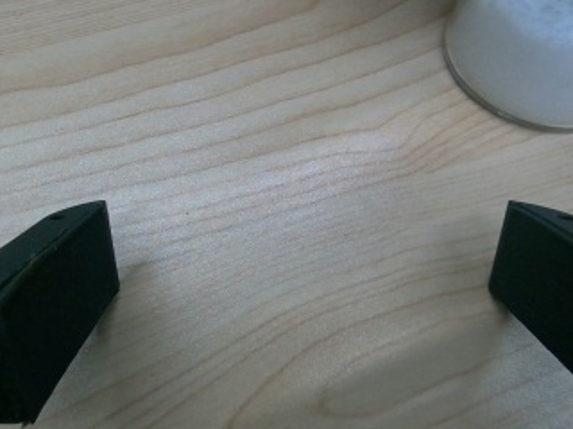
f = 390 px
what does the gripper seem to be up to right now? hovering open over a table, maybe about to grab something
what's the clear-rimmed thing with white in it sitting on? it's sitting on a light wooden surface.
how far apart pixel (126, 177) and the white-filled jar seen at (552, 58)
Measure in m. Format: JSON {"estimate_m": 0.090}
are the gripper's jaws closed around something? no, they're open and empty
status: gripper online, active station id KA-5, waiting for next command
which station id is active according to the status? the active station id is KA-5.
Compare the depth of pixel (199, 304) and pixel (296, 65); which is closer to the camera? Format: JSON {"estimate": "pixel (199, 304)"}
